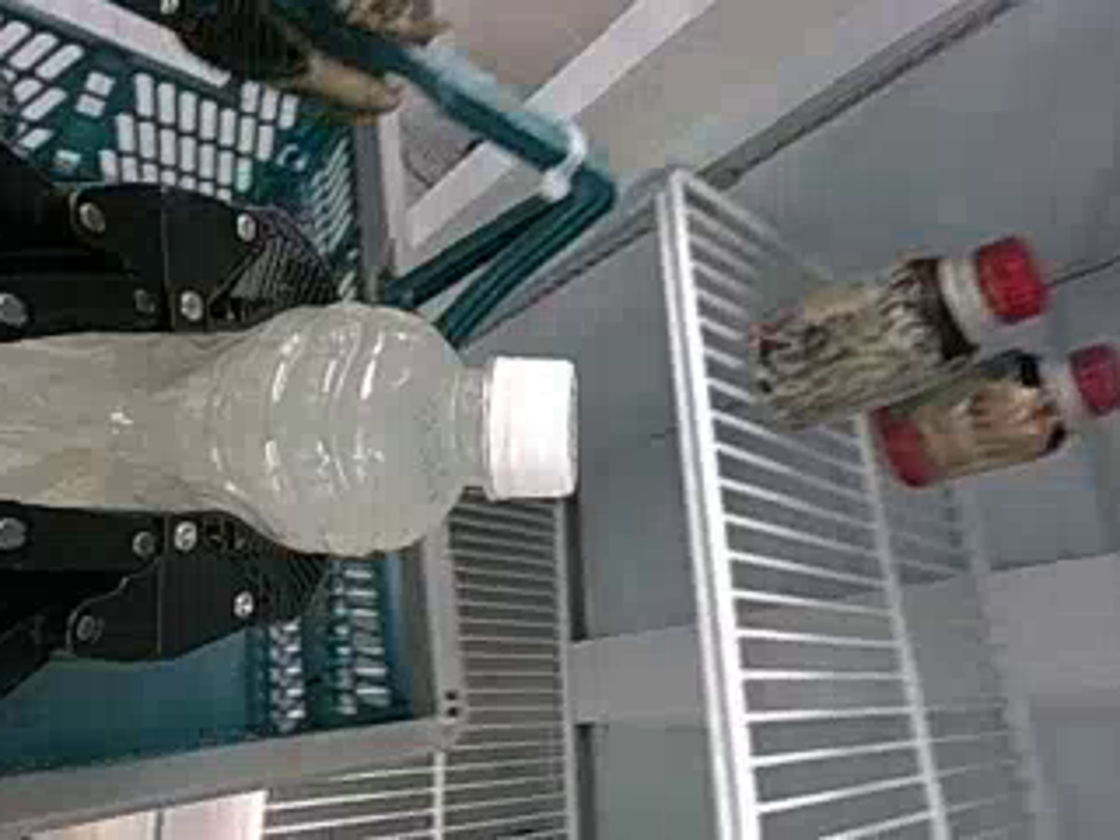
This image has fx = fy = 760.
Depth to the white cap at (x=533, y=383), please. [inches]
6.1
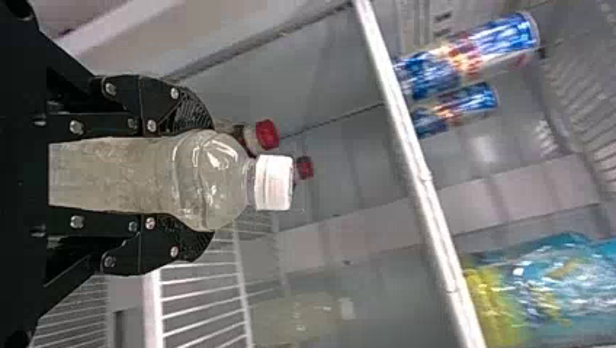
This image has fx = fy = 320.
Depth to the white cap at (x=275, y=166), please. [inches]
6.2
